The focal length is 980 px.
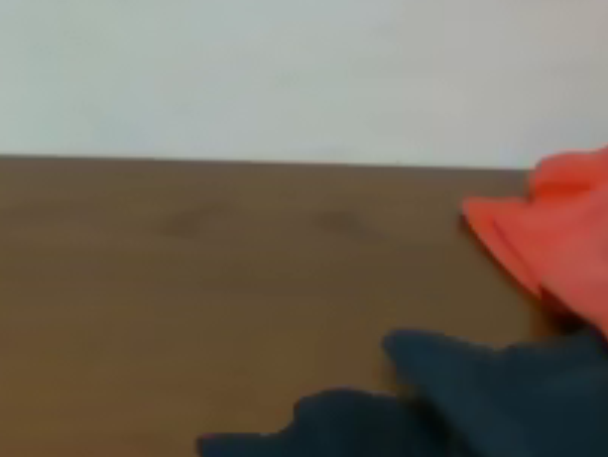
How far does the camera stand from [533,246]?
526mm

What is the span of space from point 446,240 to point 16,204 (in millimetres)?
237

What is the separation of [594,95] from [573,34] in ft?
0.133

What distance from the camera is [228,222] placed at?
542 mm

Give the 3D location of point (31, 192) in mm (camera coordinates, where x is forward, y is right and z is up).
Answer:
(554, -158, 21)

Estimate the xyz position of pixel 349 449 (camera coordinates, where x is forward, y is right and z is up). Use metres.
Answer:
(0.371, 0.016, -0.083)

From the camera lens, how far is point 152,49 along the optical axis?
57.6 centimetres

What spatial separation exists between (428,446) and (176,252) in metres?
0.186

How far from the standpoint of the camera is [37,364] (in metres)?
0.407

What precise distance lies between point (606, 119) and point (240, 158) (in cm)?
21.8

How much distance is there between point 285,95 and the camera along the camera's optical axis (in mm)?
597

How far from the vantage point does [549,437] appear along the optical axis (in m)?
0.367

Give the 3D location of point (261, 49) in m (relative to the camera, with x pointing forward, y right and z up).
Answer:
(0.583, -0.027, 0.103)

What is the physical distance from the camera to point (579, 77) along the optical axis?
24.04 inches

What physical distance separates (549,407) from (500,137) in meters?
0.270

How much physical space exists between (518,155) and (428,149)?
56 millimetres

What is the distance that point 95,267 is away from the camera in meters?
0.483

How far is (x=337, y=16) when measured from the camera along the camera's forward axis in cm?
57.9
